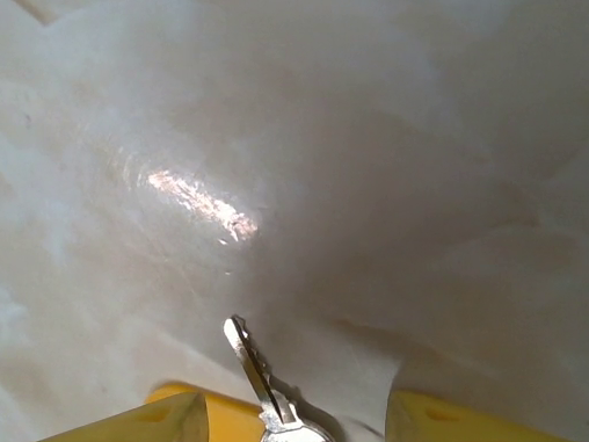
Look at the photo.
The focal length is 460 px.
- Which of the spot at pixel (118, 288) and the spot at pixel (377, 217) is the camera farther from?
- The spot at pixel (118, 288) is deeper.
- Which one's further back, the spot at pixel (366, 24) or the spot at pixel (299, 302)?
- The spot at pixel (299, 302) lies farther out.
- Does the gap between the lens and the yellow tag near (227, 439) exceed 7 cm?
- yes
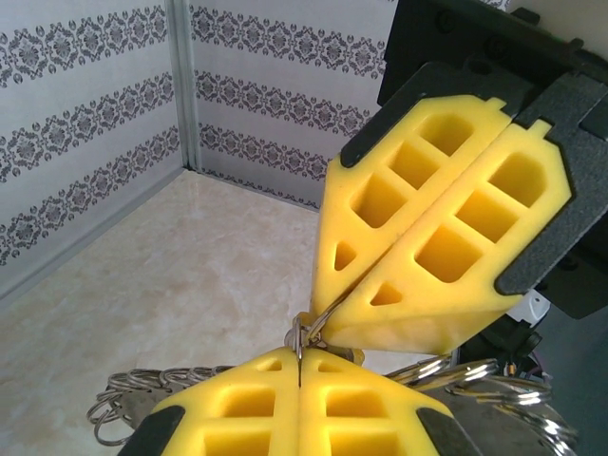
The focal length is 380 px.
- Which of the spot at pixel (512, 272) and the spot at pixel (230, 126) is the camera farther from?
- The spot at pixel (230, 126) is deeper.
- Which one's further back, the spot at pixel (43, 353) or the key near (299, 342)?
- The spot at pixel (43, 353) lies farther out.
- Does the gap between the lens and the spot at pixel (374, 67) exceed 140 cm?
- no
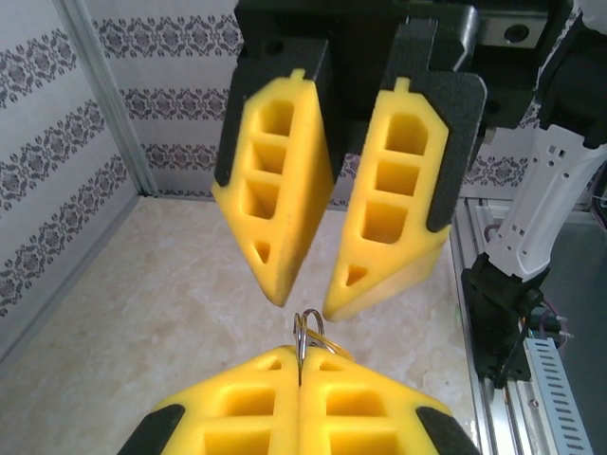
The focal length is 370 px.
- Which of the spot at pixel (347, 178) and the spot at pixel (356, 292) is the camera farther from?
- The spot at pixel (347, 178) is deeper.
- Which one's further back, the spot at pixel (547, 254) or the spot at pixel (391, 128)?
- The spot at pixel (547, 254) lies farther out.
- Does the gap between the lens and the spot at pixel (346, 193) exceed 60 cm?
- yes
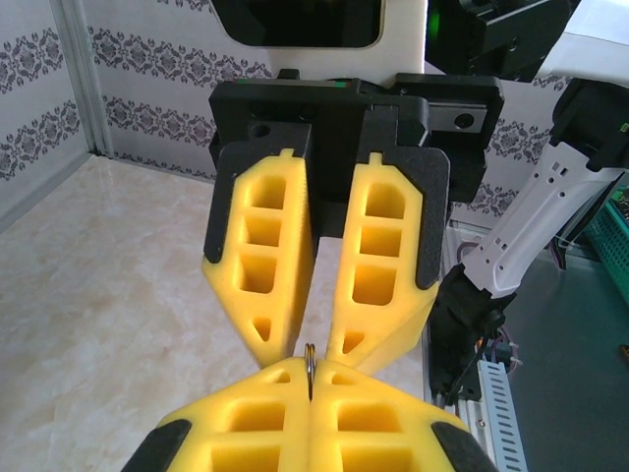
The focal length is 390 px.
- Which of the spot at pixel (491, 270) and the spot at pixel (21, 107) is the camera farther from?
- The spot at pixel (21, 107) is deeper.
- Which one's further back, the spot at pixel (285, 152) or the spot at pixel (16, 115)?
- The spot at pixel (16, 115) lies farther out.
- Does the gap between the lens and the spot at pixel (549, 150) exceed 28 cm?
- yes
